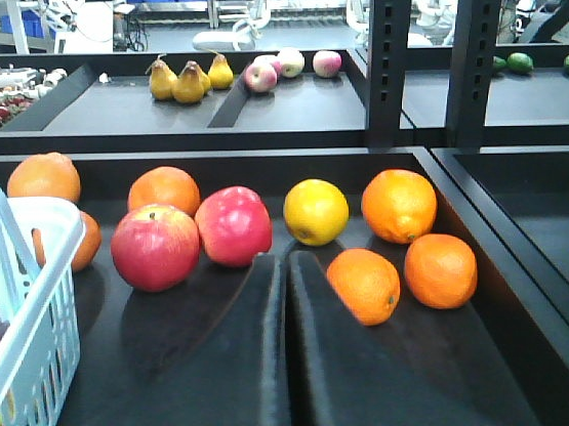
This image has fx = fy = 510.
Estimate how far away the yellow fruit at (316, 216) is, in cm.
63.9
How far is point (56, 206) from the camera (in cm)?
47.5
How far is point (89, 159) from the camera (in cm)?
79.3
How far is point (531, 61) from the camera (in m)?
1.575
